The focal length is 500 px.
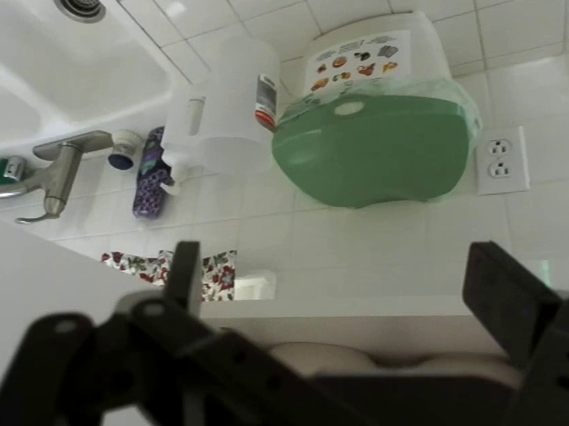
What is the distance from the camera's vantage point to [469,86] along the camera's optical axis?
881 mm

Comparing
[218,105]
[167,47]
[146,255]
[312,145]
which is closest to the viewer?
[312,145]

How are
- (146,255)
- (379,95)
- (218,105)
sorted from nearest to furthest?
(379,95)
(218,105)
(146,255)

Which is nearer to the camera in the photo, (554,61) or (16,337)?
(16,337)

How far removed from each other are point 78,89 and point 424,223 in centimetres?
87.1

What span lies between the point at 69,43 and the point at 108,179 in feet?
1.123

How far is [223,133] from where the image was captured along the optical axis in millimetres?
752

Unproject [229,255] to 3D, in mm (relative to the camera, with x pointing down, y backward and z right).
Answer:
(73, -850, -95)

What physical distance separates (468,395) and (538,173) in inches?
29.80

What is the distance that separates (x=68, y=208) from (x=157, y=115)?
0.351m

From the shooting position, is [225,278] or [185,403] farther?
[225,278]

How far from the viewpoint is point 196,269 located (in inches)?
5.46

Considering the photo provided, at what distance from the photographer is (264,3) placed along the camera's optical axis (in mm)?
775

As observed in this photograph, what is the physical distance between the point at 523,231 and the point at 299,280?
34.3cm

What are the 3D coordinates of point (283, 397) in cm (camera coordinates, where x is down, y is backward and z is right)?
(3.0, -8.2, 0.0)

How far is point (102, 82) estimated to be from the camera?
115.6cm

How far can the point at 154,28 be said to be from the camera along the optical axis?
83.6 centimetres

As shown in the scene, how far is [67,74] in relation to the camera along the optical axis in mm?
1166

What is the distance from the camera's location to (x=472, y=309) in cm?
16.4

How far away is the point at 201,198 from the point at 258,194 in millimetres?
136

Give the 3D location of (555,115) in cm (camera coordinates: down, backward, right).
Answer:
(-15.0, -79.5, 41.1)

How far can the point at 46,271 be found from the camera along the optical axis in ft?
1.315

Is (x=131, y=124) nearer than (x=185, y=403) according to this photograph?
No
